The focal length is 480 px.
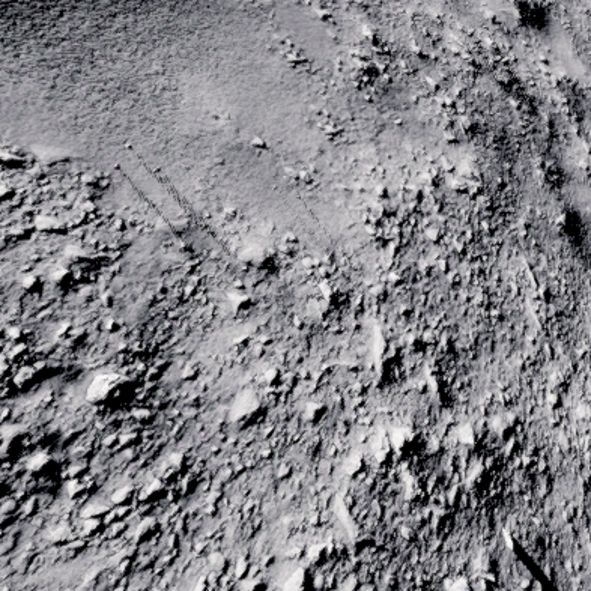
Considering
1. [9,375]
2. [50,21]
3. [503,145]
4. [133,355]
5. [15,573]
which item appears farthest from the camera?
[503,145]

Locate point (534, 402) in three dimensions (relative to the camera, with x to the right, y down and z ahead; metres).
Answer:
(0.98, 0.44, 1.88)

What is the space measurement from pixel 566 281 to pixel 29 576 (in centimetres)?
249

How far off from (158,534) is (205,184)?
106cm

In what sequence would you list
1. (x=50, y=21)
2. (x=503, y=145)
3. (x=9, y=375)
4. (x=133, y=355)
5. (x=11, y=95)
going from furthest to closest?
(x=503, y=145) → (x=50, y=21) → (x=11, y=95) → (x=133, y=355) → (x=9, y=375)

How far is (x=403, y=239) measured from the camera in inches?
77.2

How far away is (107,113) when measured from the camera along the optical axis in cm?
157

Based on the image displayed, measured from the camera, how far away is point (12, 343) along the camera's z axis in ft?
3.78

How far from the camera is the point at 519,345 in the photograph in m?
2.00

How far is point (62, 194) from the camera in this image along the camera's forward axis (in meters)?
1.38

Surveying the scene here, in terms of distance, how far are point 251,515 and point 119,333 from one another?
1.90 ft

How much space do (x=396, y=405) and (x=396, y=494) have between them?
285 millimetres

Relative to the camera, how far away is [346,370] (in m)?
1.53

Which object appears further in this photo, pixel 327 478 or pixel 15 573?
pixel 327 478

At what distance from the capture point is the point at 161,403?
1.23 metres

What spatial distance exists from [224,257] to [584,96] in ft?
11.8

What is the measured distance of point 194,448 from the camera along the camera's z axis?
1214 mm

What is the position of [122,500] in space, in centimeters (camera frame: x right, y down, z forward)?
(-39, 47, 109)

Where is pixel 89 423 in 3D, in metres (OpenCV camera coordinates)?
(-0.48, 0.30, 1.14)

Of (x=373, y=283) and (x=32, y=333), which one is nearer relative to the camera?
(x=32, y=333)

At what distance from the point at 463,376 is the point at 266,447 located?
0.86m

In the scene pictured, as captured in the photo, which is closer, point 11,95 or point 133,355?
point 133,355

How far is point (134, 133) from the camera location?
1.59 meters
